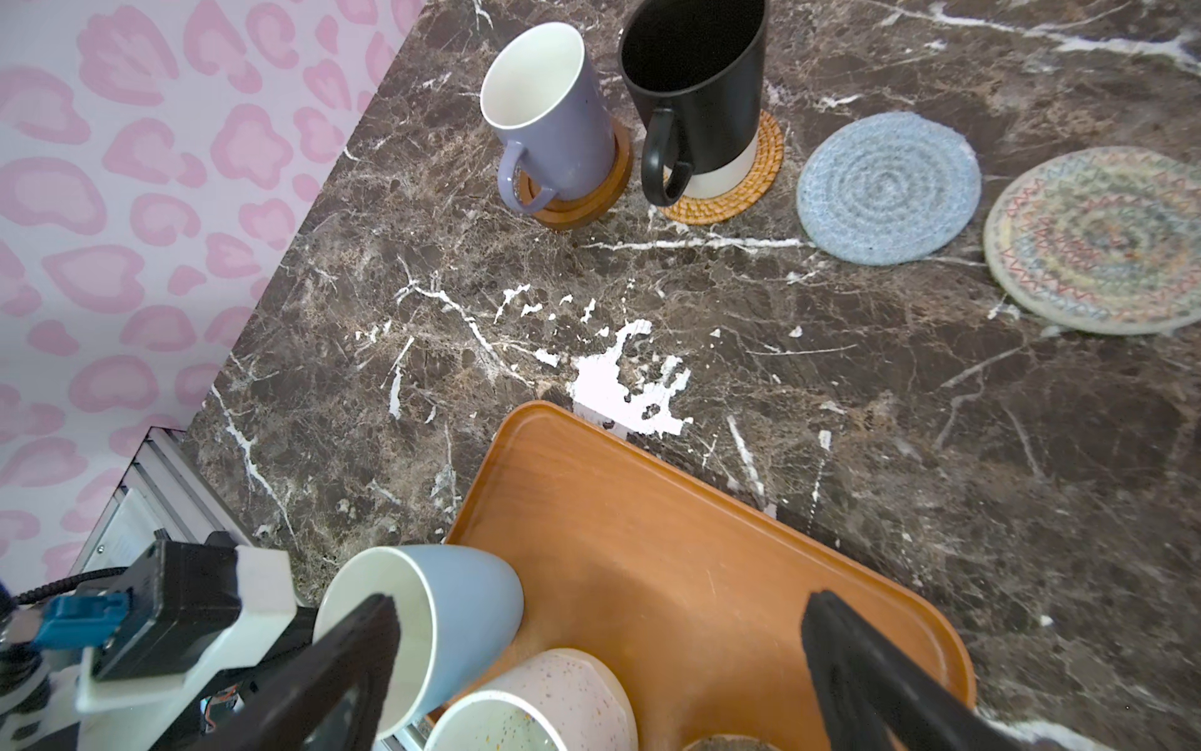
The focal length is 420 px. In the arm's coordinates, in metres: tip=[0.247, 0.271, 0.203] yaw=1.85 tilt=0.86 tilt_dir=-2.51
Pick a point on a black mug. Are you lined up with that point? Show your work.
Black mug: pixel (694, 45)
Spot straight below the gripper: (707, 558)
Error right in the image: about 0.029 m, ignoring height (the point only appears left of the landing spot because of the viewpoint)
Error up in the image: about 0.311 m
Image right, in the arm's axes = (cos(yaw), sin(yaw)) = (cos(1.85), sin(1.85)) = (-0.276, 0.961)
Image up, in the arm's axes = (-sin(yaw), cos(yaw)) = (-0.961, -0.276)
Move = error right * image right + error up * image up = 0.029 * (-0.276, 0.961) + 0.311 * (-0.961, -0.276) = (-0.307, -0.058) m
Target = tip + move = (0.247, 0.271) + (-0.307, -0.058) = (-0.060, 0.213) m
Length of the move = sqrt((-0.307)^2 + (-0.058)^2) = 0.312 m
Lined up (within 0.02 m)? 0.312 >= 0.02, so no
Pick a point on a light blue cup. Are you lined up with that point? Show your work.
Light blue cup: pixel (452, 587)
Spot straight below the gripper: (707, 558)
Error right in the image: about -0.126 m
Error up in the image: about -0.010 m
Image right, in the arm's axes = (cos(yaw), sin(yaw)) = (cos(1.85), sin(1.85)) = (-0.276, 0.961)
Image up, in the arm's axes = (-sin(yaw), cos(yaw)) = (-0.961, -0.276)
Move = error right * image right + error up * image up = -0.126 * (-0.276, 0.961) + (-0.010) * (-0.961, -0.276) = (0.044, -0.118) m
Target = tip + move = (0.247, 0.271) + (0.044, -0.118) = (0.291, 0.153) m
Length of the move = sqrt(0.044^2 + (-0.118)^2) = 0.126 m
Lined up (within 0.02 m)? 0.126 >= 0.02, so no
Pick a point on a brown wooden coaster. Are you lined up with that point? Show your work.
Brown wooden coaster: pixel (690, 209)
Spot straight below the gripper: (707, 558)
Error right in the image: about 0.009 m, ignoring height (the point only appears left of the landing spot because of the viewpoint)
Error up in the image: about 0.240 m
Image right, in the arm's axes = (cos(yaw), sin(yaw)) = (cos(1.85), sin(1.85)) = (-0.276, 0.961)
Image up, in the arm's axes = (-sin(yaw), cos(yaw)) = (-0.961, -0.276)
Move = error right * image right + error up * image up = 0.009 * (-0.276, 0.961) + 0.240 * (-0.961, -0.276) = (-0.233, -0.058) m
Target = tip + move = (0.247, 0.271) + (-0.233, -0.058) = (0.014, 0.213) m
Length of the move = sqrt((-0.233)^2 + (-0.058)^2) = 0.240 m
Lined up (within 0.02 m)? 0.240 >= 0.02, so no
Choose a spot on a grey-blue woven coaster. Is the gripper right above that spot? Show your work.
Grey-blue woven coaster: pixel (890, 178)
Spot straight below the gripper: (707, 558)
Error right in the image: about 0.141 m
Error up in the image: about 0.224 m
Image right, in the arm's axes = (cos(yaw), sin(yaw)) = (cos(1.85), sin(1.85)) = (-0.276, 0.961)
Image up, in the arm's axes = (-sin(yaw), cos(yaw)) = (-0.961, -0.276)
Move = error right * image right + error up * image up = 0.141 * (-0.276, 0.961) + 0.224 * (-0.961, -0.276) = (-0.254, 0.074) m
Target = tip + move = (0.247, 0.271) + (-0.254, 0.074) = (-0.007, 0.345) m
Length of the move = sqrt((-0.254)^2 + 0.074^2) = 0.265 m
Lined up (within 0.02 m)? 0.265 >= 0.02, so no
